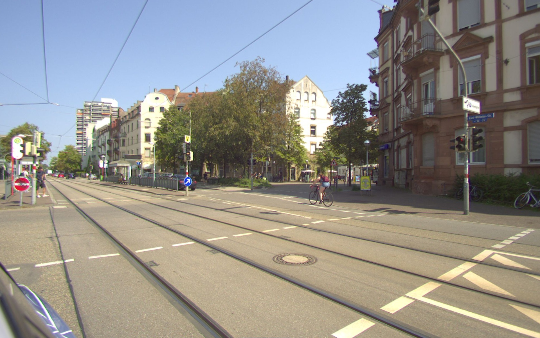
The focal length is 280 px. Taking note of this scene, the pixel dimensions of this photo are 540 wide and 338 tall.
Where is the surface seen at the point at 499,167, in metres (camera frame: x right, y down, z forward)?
(11.93, -0.03, 14.31)

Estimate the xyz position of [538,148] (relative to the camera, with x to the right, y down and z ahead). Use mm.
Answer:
(13095, -902, 13458)

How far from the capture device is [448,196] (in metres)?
15.5

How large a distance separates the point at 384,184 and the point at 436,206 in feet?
56.9

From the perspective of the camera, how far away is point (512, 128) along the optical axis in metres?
14.1

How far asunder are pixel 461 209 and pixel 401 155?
15605 millimetres

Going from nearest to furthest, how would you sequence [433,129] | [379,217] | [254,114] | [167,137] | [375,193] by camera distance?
1. [379,217]
2. [433,129]
3. [375,193]
4. [254,114]
5. [167,137]

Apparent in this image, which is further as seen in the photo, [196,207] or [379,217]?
[196,207]

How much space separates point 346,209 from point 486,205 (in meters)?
6.12

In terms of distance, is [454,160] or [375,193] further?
[375,193]

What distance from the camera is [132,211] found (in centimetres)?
1135

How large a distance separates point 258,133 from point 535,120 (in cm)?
1926

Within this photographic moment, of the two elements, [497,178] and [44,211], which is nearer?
[44,211]

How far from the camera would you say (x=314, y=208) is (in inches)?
510

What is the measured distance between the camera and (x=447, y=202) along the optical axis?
13.8 m

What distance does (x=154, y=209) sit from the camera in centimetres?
1211

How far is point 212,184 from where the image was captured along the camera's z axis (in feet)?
117

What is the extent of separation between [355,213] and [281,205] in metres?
3.58

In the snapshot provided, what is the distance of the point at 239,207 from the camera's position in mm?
12221

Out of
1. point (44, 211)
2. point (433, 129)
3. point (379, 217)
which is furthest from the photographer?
point (433, 129)

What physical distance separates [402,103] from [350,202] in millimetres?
14125

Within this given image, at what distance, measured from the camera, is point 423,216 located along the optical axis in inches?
418

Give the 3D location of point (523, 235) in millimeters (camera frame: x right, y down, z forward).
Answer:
(6497, 1638, 7068)
